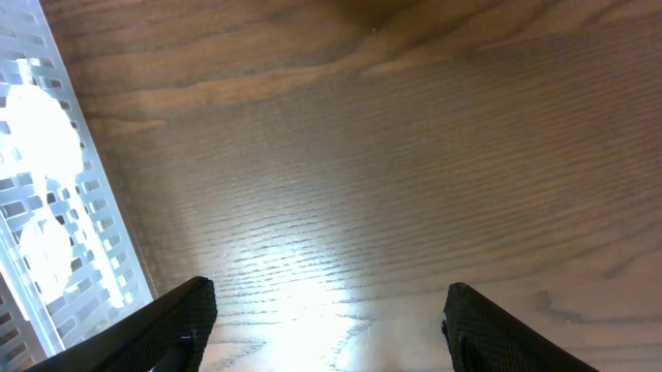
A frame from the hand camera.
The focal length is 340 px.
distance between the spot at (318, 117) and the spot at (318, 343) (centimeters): 17.6
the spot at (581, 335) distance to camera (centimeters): 25.6
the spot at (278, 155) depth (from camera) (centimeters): 23.5
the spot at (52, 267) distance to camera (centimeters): 19.2
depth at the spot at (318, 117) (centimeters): 22.8
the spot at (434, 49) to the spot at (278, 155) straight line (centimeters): 12.5
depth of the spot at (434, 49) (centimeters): 21.6
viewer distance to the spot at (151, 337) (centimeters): 6.5
